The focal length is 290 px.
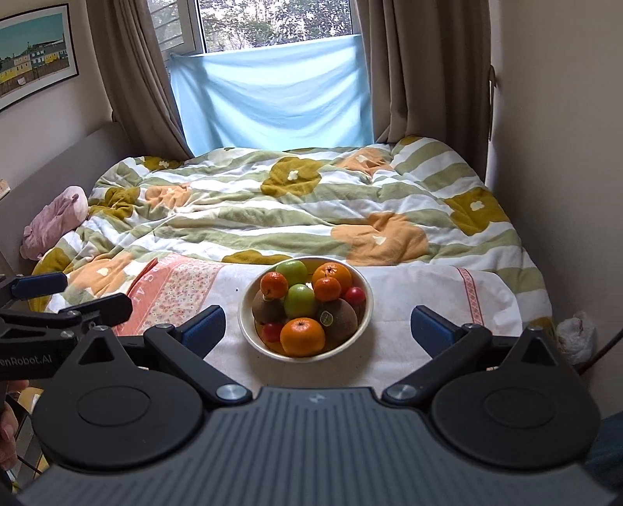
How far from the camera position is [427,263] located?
75.3cm

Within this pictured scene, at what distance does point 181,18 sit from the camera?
1210mm

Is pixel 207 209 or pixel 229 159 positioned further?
pixel 229 159

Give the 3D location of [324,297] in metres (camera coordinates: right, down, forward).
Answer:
(0.013, 0.081, 0.395)

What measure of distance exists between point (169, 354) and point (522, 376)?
94mm

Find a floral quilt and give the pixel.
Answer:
(304,202)

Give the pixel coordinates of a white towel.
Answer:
(405, 327)

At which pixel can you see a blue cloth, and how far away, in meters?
(273, 101), 1.519 meters

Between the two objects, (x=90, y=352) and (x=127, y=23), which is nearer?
(x=90, y=352)

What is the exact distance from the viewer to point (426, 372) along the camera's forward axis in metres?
0.06

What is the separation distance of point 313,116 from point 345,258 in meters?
1.06

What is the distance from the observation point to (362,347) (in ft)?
1.27

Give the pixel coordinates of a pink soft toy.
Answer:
(55,222)

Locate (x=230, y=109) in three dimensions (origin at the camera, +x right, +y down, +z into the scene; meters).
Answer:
(-0.505, -0.773, 1.568)

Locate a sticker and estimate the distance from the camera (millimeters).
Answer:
(326, 318), 385 millimeters

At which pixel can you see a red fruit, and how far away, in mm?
(355, 296), 414 mm

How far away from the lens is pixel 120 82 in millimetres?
1260

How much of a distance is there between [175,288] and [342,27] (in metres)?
1.49

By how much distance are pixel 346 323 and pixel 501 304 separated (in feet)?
0.83

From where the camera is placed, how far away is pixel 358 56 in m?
1.30

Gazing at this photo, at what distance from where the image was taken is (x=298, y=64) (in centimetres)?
137.4

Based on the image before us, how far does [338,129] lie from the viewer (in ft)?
5.15

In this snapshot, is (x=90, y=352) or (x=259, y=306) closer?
(x=90, y=352)
